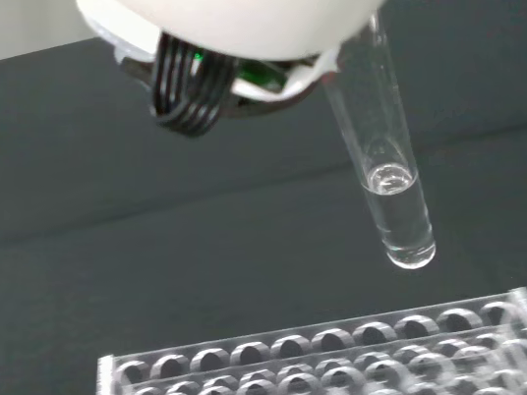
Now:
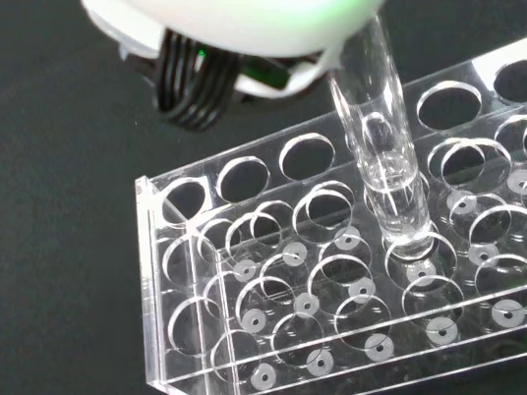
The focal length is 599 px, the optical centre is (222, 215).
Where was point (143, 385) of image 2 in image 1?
out of view
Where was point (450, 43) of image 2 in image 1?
[312, 294]
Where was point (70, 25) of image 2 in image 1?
[59, 210]
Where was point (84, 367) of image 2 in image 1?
out of view
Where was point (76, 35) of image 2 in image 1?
[62, 220]
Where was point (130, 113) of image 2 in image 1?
[94, 290]
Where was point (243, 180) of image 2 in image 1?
hidden
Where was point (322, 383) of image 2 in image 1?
out of view
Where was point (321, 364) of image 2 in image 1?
out of view
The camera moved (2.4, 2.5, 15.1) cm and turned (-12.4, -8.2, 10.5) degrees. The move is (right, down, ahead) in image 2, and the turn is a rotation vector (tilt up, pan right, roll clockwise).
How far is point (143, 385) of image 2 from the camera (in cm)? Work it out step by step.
In image 1: out of view, so can't triangulate
Depth by eye ≈ 26.9 cm
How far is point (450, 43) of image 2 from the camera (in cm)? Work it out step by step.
In image 1: (312, 294)
Lens distortion: small
Corrected for the turn = (312, 294) rotated by (12.4, 8.2, -10.5) degrees = (403, 138)
Shift in y = 138 - 43 = 95 px
Pixels from centre = 138 - 215 = -77 px
Depth = (focal length × move down - pixels from centre × move ahead) / shift = (599 × 2.5 - (-77) × 15.1) / 95 = (1497.5 - (-1162.7)) / 95 = 2660.2 / 95 = 28.0 cm
